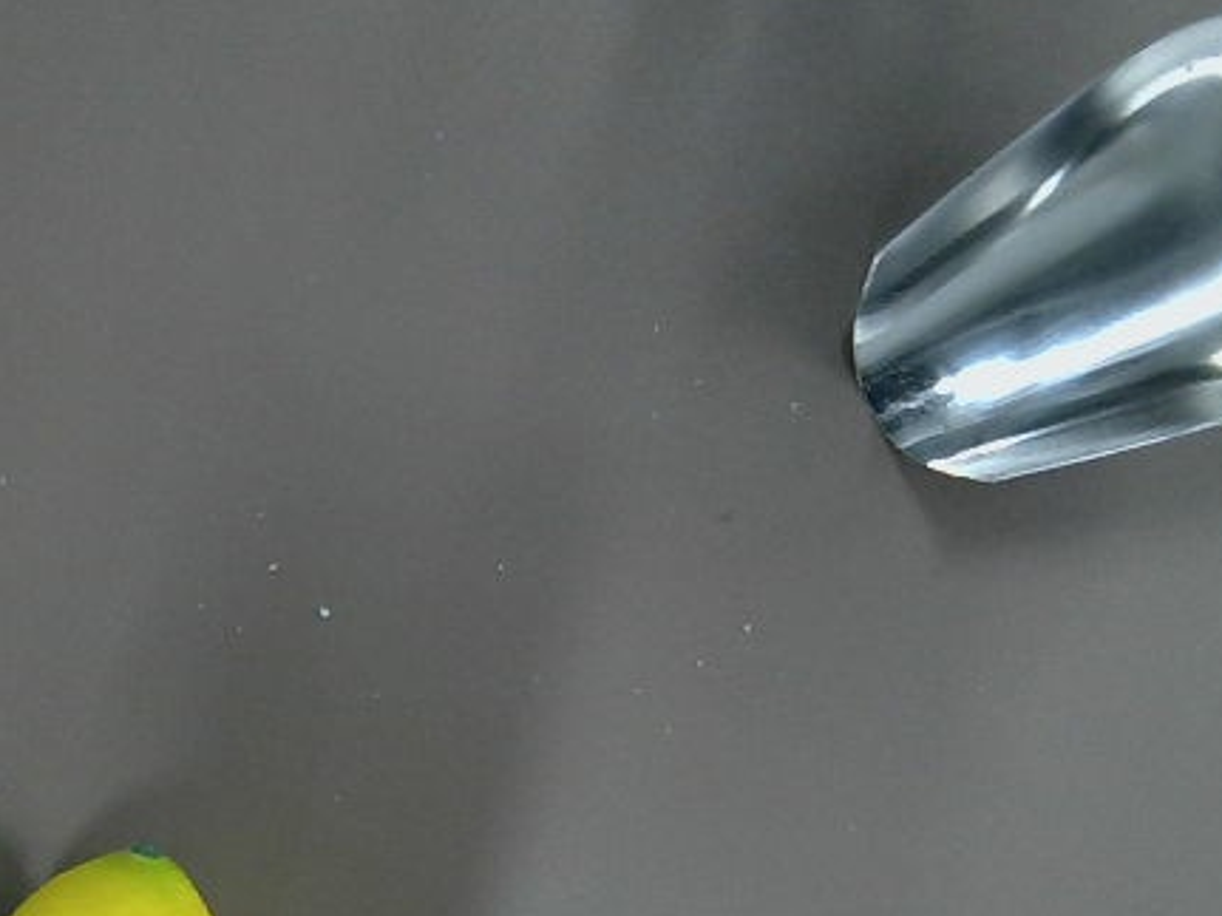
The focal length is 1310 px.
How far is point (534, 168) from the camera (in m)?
0.370
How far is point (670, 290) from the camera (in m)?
0.367
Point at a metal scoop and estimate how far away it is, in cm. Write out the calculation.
Position in the image: (1152, 245)
Endpoints: (1106, 74), (1210, 428)
Size in the image = √((1210 − 1106)² + (428 − 74)²) = 369 px
Physical size ≈ 9.5 cm
Distance = focal length × physical size / size in the image = 1310 × 9.5 / 369 = 33.7 cm
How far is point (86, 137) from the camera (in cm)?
37.8
